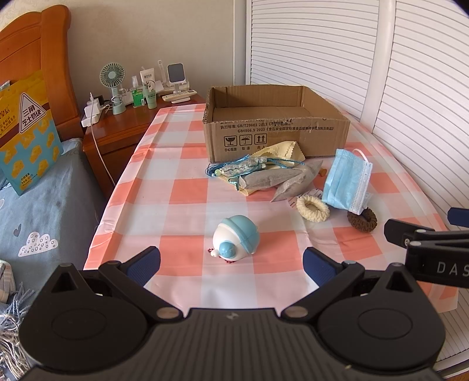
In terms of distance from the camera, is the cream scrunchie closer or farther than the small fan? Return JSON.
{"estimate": "closer"}
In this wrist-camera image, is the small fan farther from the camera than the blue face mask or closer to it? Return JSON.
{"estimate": "farther"}
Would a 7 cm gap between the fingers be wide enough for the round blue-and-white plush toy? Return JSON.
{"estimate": true}
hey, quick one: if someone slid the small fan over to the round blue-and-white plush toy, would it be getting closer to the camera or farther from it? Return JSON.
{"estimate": "closer"}
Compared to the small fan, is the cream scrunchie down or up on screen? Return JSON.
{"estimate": "down"}
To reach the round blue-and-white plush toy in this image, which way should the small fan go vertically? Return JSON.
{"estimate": "down"}
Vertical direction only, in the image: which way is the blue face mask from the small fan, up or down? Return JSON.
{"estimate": "down"}
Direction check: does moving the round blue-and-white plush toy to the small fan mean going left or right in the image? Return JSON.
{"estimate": "left"}
